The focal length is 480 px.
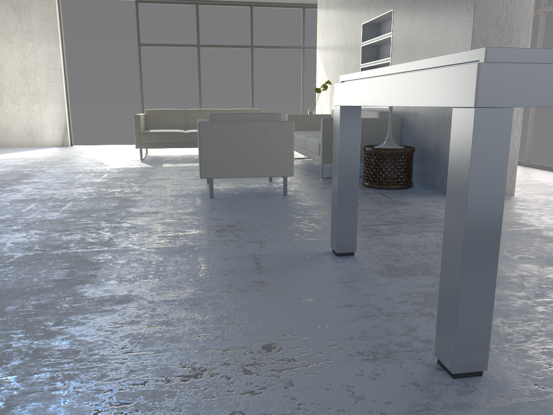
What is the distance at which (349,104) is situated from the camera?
2.04m

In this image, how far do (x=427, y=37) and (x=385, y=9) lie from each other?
1.08 meters

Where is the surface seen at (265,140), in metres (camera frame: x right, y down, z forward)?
(-0.09, -0.52, 3.75)

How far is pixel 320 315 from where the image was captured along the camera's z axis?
1.68m

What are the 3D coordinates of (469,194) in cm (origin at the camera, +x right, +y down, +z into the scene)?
(47, -3, 118)

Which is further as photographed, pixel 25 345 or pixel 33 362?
pixel 25 345

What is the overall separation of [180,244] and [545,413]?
1.83 metres

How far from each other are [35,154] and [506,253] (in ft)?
22.2

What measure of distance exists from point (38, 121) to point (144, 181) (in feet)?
15.7

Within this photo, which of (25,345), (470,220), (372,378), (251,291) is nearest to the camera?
(470,220)

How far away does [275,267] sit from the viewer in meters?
2.18

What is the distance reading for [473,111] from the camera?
114cm

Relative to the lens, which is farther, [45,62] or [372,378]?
[45,62]

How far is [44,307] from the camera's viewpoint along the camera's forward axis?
1.75 m

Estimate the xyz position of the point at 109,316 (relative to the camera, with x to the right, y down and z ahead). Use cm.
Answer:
(-58, 38, 168)

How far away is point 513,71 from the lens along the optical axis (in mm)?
1130

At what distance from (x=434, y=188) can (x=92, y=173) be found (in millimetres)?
3480

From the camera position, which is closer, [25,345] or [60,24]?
[25,345]

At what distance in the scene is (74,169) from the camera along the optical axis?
17.8ft

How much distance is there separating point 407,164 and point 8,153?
20.0ft

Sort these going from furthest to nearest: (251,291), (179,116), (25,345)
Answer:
1. (179,116)
2. (251,291)
3. (25,345)

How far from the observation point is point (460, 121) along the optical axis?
3.93 ft

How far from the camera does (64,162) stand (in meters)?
6.07
